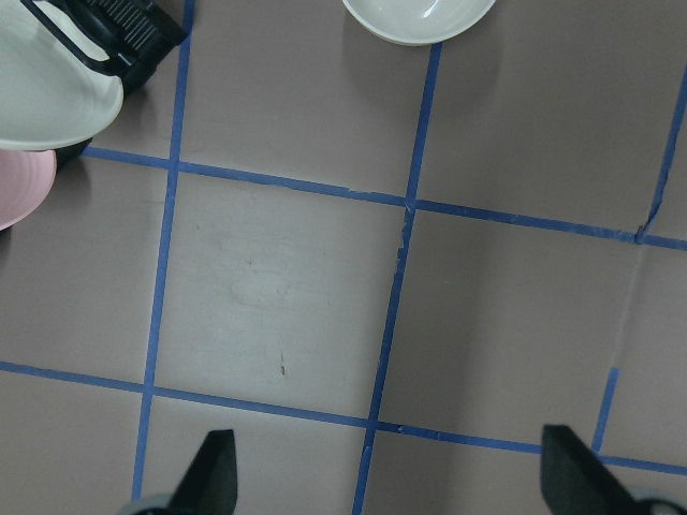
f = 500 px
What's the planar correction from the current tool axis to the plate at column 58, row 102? Shift 10.5 inches left and 6.4 inches up.
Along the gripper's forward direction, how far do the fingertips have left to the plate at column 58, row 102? Looks like 11.6 inches.
